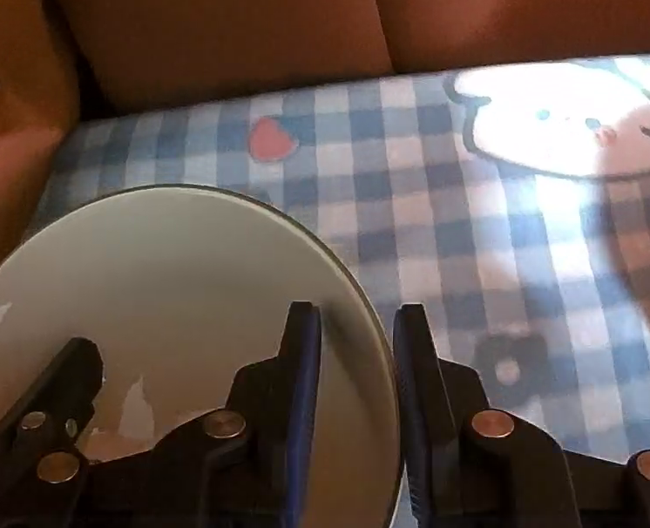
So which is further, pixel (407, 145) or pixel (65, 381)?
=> Pixel (407, 145).
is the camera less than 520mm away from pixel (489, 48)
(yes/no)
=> Yes.
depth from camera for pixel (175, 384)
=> 148mm, roughly.
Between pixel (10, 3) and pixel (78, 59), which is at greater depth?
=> That would be pixel (78, 59).
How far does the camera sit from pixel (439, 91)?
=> The depth is 226mm.
